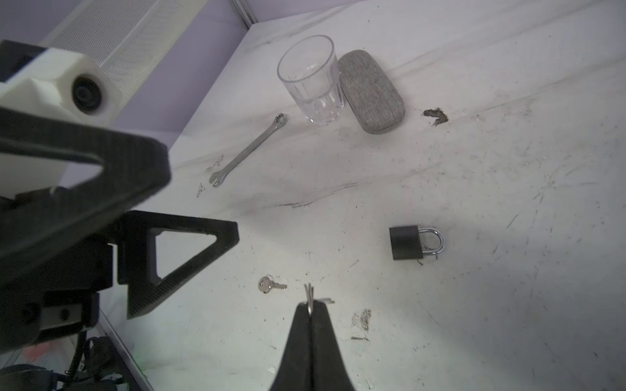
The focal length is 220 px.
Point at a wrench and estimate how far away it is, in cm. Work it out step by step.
Pixel: (248, 151)
Edge pixels: (211, 184), (285, 115)
Apparent size = sqrt((285 - 211)^2 + (184 - 115)^2) = 101 px
Physical size: about 17.9 cm
Distance from the camera = focal length * physical size / apparent size = 220 * 17.9 / 101 = 39.0 cm
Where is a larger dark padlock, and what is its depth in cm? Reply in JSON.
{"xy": [408, 242], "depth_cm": 22.2}
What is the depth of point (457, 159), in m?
0.25
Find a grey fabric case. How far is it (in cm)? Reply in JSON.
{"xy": [371, 90], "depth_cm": 29.6}
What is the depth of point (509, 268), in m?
0.19
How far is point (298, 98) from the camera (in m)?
0.31
